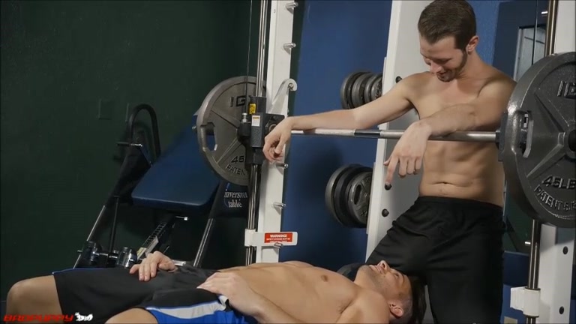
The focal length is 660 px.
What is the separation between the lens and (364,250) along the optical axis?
11.9 ft

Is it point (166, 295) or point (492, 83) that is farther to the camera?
point (492, 83)

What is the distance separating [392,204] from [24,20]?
7.06 feet

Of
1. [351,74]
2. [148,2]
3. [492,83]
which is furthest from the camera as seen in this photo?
[148,2]

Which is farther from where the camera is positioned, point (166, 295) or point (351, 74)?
point (351, 74)

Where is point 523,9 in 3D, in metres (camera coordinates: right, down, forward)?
(1.12, -0.72, 3.13)

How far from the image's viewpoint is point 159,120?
147 inches

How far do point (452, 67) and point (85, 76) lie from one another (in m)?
2.11

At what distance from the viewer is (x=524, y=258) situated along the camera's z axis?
3170mm

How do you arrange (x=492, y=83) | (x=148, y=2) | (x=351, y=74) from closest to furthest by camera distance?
(x=492, y=83) → (x=351, y=74) → (x=148, y=2)

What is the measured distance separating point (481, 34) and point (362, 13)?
68 centimetres

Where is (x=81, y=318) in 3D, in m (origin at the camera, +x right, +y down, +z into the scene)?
(-0.61, 0.46, 1.95)

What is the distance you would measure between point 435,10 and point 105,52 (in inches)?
79.4

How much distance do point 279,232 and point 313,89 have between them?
3.28 feet

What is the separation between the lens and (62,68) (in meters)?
3.56

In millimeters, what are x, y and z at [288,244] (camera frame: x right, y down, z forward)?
(2, 370, 2977)

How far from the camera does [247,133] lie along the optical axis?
113 inches

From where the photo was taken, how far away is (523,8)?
3.14m

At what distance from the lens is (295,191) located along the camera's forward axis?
3.58 meters

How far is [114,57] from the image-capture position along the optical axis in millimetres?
3633

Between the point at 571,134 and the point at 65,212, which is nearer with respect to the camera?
the point at 571,134

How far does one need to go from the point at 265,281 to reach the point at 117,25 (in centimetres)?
216

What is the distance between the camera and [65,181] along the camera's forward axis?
3549 millimetres
